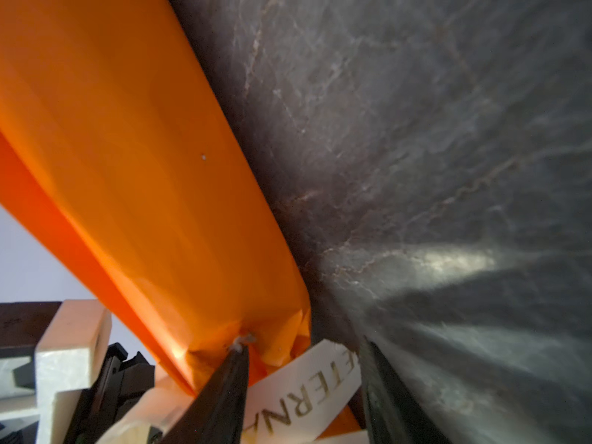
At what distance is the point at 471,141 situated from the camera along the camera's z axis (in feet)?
0.170

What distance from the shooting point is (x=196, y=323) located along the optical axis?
0.091 m

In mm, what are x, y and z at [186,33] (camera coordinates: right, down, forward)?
(-53, -85, 119)

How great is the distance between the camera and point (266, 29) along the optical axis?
8.1cm

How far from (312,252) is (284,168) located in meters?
0.038

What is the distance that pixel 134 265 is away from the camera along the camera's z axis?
0.085 metres

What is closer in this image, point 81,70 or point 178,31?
point 81,70

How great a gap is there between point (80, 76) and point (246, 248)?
7.2cm

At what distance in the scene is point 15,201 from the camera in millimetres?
78

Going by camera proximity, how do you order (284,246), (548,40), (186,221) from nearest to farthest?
(548,40)
(186,221)
(284,246)

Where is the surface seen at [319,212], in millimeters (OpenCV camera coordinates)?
(10, -4, 100)

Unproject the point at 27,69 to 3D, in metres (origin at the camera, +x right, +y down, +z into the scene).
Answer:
(-0.075, -0.040, 0.071)

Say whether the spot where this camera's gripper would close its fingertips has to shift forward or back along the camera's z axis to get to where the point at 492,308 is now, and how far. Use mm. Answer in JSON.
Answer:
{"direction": "back", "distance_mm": 32}

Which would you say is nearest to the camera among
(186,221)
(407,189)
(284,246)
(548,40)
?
(548,40)

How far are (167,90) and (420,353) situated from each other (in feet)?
0.422

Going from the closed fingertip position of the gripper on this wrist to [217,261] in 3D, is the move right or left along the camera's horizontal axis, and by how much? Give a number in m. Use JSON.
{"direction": "left", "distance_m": 0.031}

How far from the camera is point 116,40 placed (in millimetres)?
82

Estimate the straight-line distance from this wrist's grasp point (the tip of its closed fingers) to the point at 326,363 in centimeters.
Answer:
1.7

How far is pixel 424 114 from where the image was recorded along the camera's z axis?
0.185ft

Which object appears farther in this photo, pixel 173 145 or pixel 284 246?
pixel 284 246

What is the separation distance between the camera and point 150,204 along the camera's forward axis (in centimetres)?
8.5

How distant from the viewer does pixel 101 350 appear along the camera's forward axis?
0.141 metres

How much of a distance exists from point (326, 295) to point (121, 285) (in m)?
0.083

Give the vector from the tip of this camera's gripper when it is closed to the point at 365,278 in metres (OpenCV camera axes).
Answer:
(0.025, -0.027, 0.001)

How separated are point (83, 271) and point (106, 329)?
3.15 inches

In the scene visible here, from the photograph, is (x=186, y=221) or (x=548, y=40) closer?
(x=548, y=40)

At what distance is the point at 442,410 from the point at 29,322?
0.187 m
